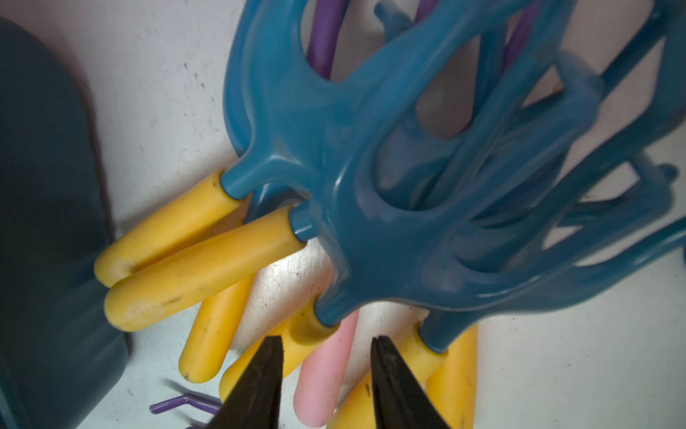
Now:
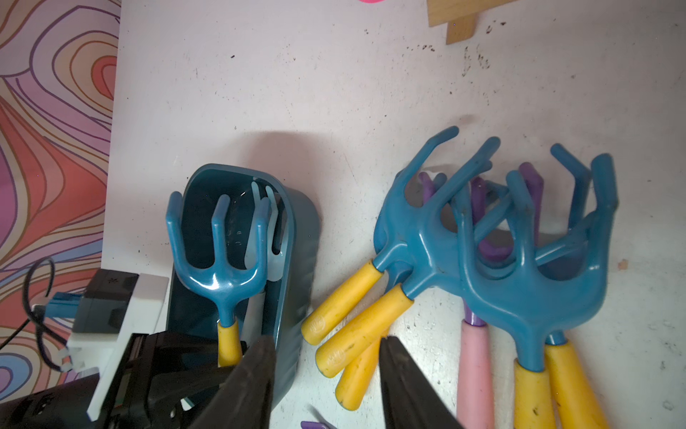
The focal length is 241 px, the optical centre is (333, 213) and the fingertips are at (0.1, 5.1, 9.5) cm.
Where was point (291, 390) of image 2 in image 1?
[133, 368]
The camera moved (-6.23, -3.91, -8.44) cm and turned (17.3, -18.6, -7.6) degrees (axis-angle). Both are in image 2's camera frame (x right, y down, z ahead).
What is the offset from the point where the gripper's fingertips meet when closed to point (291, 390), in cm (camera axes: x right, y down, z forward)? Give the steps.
Match in image 1: (133, 368)
Lens distortion: small
Corrected for the turn = (133, 368) rotated by (-17.3, 18.6, 7.6) degrees = (189, 418)
Shift in x = 189 − 291 = -102 px
Pixels from centre = 189 − 333 = -144 px
Depth = (focal length × move right − pixels from centre × move ahead) ÷ shift = (241 × (-6.23) − (-144) × (-8.44)) ÷ (-102) = (-1501.43 − 1215.36) ÷ (-102) = -2716.79 ÷ (-102) = 26.6 cm
Right of the camera ≈ -4.6 cm
Down from the camera ≈ 18.2 cm
Offset = (right, down, depth) − fingertips = (-4.6, 18.2, 26.6) − (0.1, 5.1, 9.5) = (-4.7, 13.1, 17.1) cm
Between the fingers? no
